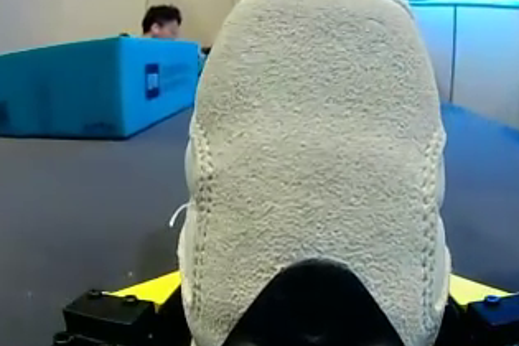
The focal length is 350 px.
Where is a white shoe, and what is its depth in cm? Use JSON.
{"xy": [318, 140], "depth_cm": 9.0}
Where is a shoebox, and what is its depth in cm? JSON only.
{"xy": [109, 88], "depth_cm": 41.0}
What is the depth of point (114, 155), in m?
0.36
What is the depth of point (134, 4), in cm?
242.7
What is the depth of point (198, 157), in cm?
9.3
